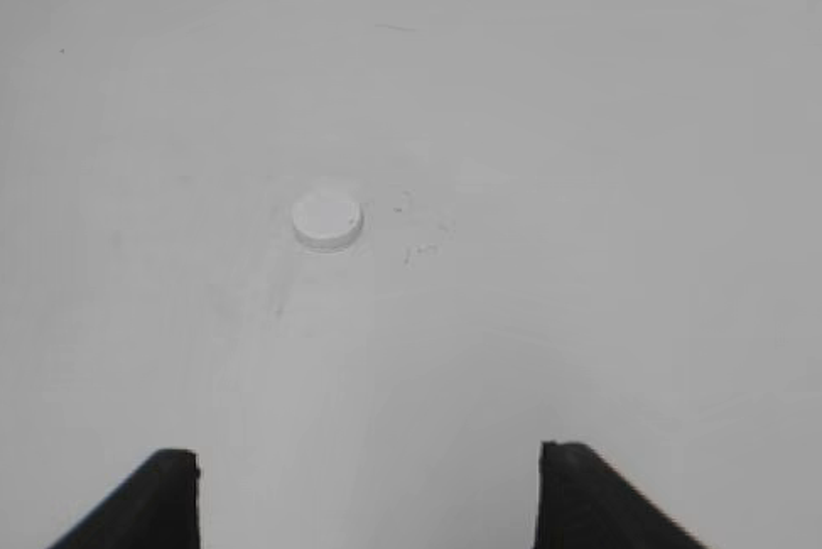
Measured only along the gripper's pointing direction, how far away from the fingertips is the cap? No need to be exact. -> about 34 centimetres
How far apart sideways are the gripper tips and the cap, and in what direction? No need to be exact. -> 2 centimetres to the left
